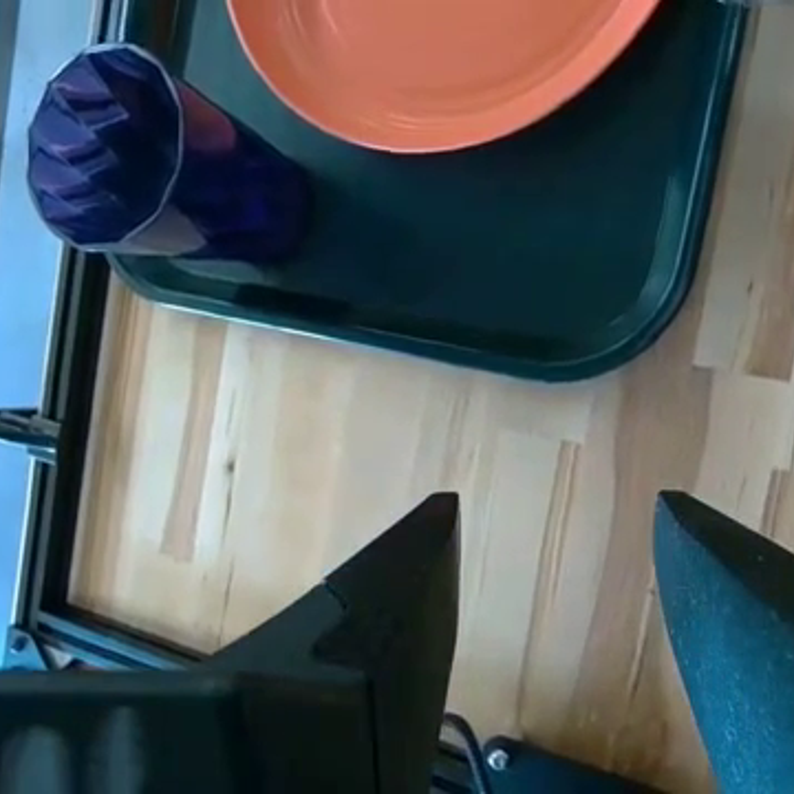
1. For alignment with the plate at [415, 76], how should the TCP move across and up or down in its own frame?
2.2 in to the left and 3.5 in up
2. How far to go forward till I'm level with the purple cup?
10.4 in
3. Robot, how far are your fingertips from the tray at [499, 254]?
10.9 in
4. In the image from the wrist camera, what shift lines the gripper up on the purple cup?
7.5 in to the left and 1.7 in up
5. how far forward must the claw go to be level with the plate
12.4 in
